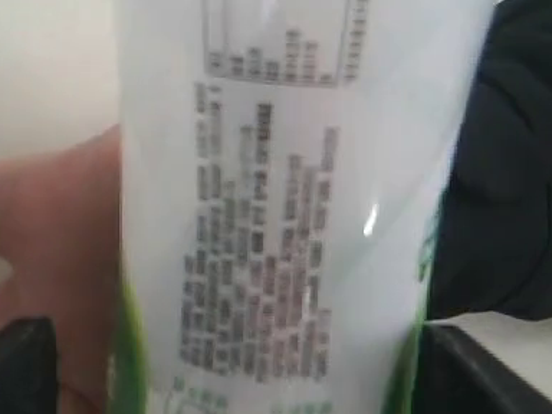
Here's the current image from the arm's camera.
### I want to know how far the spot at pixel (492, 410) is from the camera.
9.3 cm

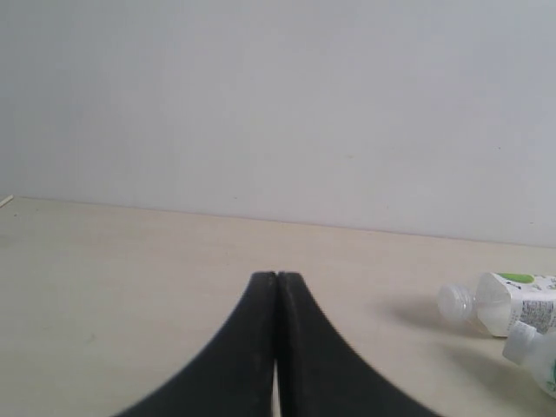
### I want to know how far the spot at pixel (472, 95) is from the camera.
64.8 cm

